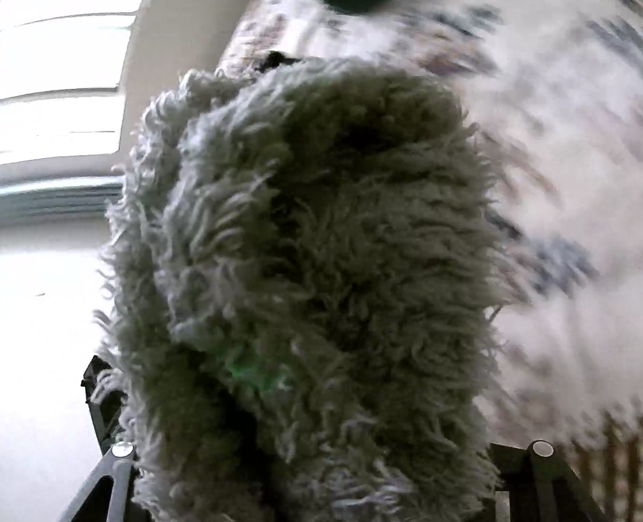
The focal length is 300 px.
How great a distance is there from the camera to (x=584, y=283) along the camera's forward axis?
6.65 inches

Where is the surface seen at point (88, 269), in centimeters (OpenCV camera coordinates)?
(-171.6, 0.7, 173.2)

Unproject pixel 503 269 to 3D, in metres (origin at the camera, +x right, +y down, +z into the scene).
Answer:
(0.160, 0.004, 0.231)

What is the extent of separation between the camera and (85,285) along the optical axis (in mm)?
1661

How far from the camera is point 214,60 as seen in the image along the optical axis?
1.288 m

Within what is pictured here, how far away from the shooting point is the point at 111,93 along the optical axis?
1.279 meters

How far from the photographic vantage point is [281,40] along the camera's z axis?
0.506m

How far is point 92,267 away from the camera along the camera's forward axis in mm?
1757

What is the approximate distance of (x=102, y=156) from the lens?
155.1 cm

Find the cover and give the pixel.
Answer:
(603, 208)

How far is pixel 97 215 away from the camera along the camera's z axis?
176.0cm
